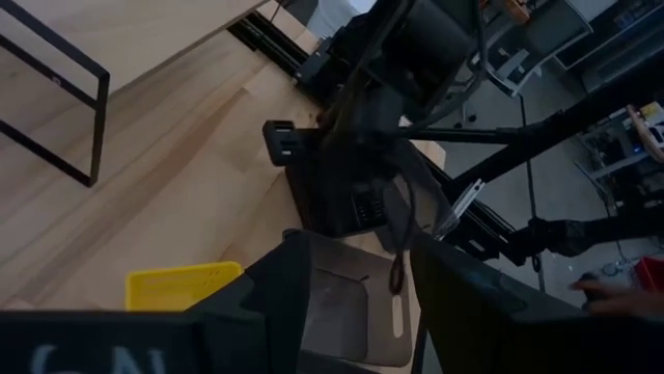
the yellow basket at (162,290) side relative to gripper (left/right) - left
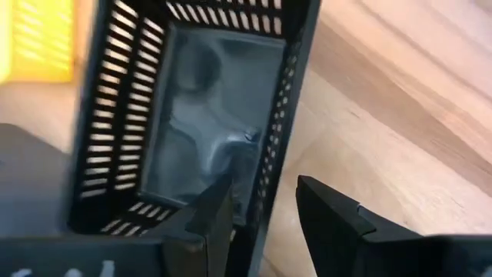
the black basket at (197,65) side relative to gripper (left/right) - left
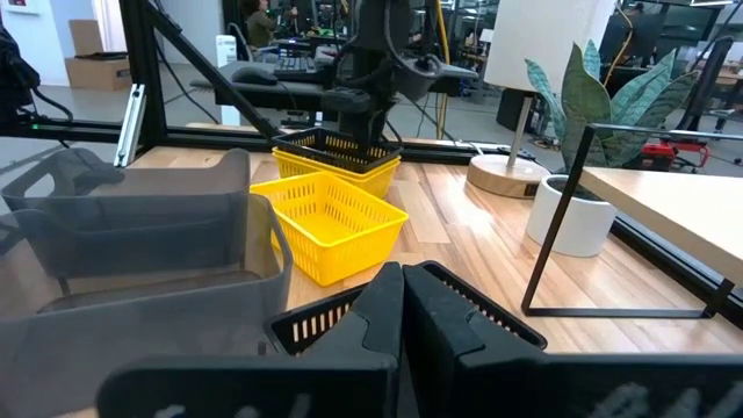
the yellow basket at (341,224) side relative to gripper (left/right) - left
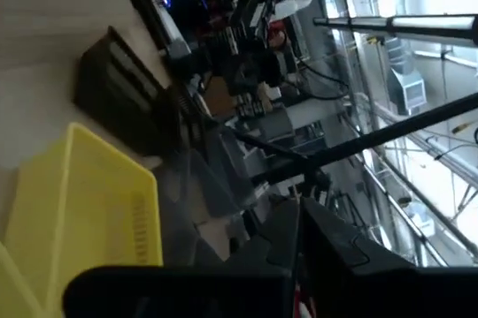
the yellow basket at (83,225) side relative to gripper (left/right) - left
